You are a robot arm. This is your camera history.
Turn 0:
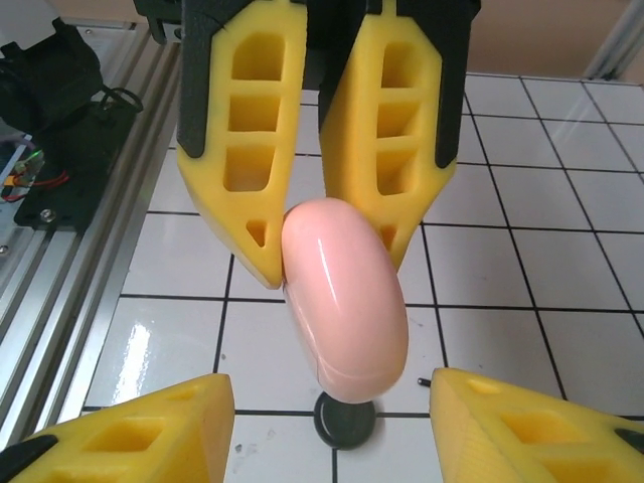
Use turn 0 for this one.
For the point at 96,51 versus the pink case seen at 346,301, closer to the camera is the pink case seen at 346,301.
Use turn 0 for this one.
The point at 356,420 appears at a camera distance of 30 centimeters.
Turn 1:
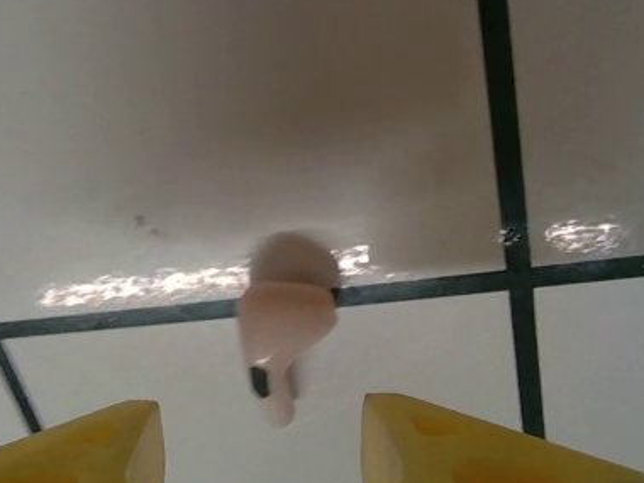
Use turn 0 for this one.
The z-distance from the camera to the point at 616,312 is 39 centimeters.
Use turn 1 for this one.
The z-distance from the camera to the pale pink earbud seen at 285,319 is 11 centimeters.
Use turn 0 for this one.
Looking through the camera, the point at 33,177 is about 43 centimeters away.
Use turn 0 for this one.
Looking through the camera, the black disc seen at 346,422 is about 30 centimeters away.
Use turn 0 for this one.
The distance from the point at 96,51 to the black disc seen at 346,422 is 61 centimeters.
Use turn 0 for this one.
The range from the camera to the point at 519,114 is 57 centimeters.
